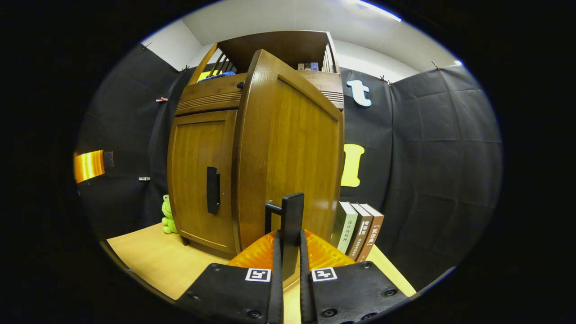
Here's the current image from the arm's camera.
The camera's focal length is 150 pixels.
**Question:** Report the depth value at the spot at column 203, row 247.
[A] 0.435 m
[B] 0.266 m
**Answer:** [A]

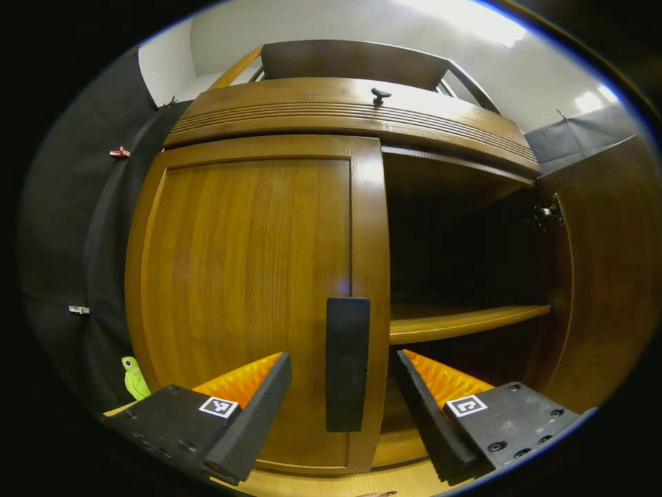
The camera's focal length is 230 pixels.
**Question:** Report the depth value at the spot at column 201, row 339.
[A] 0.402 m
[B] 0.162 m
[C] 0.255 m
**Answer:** [B]

